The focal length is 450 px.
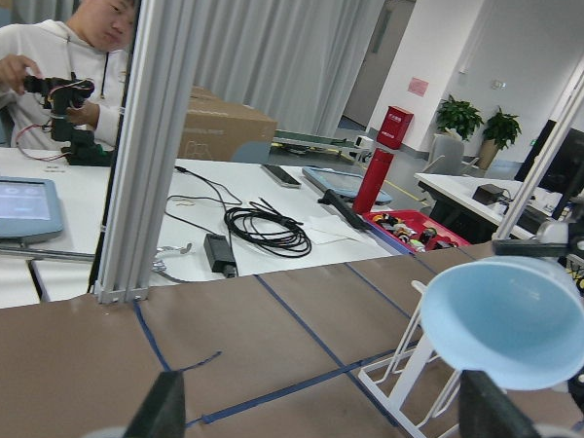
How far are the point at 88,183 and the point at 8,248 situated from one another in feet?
1.124

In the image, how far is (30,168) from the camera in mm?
1044

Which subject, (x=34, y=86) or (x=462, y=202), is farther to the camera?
(x=462, y=202)

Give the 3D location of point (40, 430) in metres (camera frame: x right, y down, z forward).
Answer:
(-0.243, 0.205, 0.436)

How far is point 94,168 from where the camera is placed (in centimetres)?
114.7

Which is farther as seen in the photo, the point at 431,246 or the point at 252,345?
the point at 431,246

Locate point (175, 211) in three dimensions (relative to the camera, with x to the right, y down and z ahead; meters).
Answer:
(-0.279, -0.018, 1.084)

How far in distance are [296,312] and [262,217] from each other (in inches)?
19.27

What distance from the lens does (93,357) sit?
53.3 cm

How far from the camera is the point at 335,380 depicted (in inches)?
25.01

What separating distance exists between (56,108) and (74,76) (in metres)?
0.348

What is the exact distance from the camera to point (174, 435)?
0.132 m

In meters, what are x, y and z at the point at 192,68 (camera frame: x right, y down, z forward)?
(-0.113, -0.171, 0.511)

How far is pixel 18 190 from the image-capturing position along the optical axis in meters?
0.882

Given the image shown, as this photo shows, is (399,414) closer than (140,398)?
No

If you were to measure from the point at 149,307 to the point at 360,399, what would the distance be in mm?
321

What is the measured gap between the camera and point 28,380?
48.0 cm

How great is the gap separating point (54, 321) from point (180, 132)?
282 mm

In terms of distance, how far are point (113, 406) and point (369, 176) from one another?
1105 mm

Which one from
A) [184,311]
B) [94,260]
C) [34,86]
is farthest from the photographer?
[34,86]

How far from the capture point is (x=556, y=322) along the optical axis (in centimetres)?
32.6

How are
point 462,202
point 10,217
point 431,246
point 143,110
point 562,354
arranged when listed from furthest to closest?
point 462,202
point 431,246
point 10,217
point 143,110
point 562,354

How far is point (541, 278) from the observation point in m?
0.334
